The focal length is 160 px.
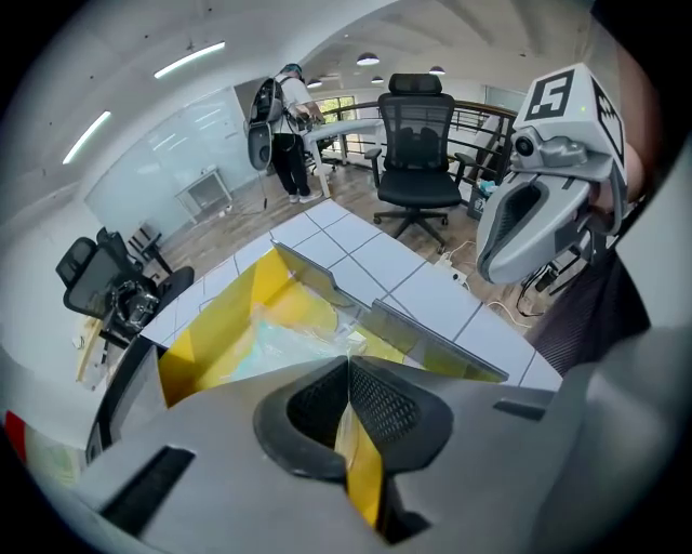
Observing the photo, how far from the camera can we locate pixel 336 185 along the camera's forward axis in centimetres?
215.3

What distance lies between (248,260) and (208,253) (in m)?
2.309

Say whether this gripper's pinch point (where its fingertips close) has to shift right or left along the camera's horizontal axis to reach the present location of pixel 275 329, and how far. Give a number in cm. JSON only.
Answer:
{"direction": "left", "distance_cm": 7.2}

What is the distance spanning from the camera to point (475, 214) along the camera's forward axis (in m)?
1.258

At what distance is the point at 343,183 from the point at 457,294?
2.454 meters

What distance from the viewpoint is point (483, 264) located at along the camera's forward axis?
3.98 inches

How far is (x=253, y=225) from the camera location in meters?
1.896

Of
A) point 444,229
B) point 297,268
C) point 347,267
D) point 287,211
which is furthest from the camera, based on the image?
point 287,211

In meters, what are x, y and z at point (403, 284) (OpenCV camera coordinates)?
(0.055, 0.007, 0.155)

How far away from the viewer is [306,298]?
15.8 centimetres

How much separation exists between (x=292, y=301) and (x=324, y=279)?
6.1cm

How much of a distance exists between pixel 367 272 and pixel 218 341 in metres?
0.165

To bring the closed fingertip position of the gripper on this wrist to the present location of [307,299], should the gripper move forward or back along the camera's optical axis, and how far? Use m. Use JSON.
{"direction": "forward", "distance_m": 0.048}

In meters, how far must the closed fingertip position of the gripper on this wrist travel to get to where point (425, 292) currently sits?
0.084

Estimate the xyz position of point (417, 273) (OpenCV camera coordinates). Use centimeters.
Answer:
(7.2, -0.4, 16.0)

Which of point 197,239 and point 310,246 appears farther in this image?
point 197,239

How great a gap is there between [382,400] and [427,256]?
1222mm

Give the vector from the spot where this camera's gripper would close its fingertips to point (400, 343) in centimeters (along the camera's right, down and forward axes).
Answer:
(2.8, -0.8, -0.6)

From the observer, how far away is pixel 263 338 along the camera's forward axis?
0.438 ft

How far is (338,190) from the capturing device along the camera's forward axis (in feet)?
6.624

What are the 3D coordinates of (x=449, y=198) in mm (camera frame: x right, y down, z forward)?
(580, -447, 792)

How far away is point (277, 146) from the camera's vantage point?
1.333 metres

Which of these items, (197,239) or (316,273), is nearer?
(316,273)

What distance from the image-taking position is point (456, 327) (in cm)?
12.0

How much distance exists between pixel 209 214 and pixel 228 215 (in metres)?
0.950

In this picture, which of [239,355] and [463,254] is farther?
[463,254]

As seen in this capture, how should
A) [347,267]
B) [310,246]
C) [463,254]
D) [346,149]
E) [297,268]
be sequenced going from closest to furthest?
[297,268], [347,267], [310,246], [463,254], [346,149]
